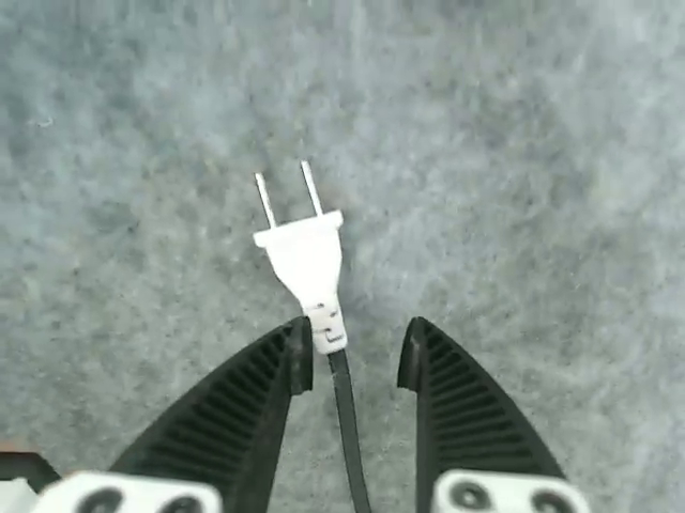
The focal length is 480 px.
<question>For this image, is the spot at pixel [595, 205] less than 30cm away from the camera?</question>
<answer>yes</answer>
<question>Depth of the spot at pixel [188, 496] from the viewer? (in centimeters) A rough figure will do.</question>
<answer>7</answer>
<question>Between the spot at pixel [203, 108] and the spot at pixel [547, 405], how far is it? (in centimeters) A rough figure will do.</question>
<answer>15</answer>
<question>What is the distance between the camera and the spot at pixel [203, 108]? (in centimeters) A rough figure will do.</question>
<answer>12</answer>
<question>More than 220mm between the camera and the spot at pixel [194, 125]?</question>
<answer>no</answer>
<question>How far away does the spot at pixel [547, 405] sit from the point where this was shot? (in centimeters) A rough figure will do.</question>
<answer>17</answer>
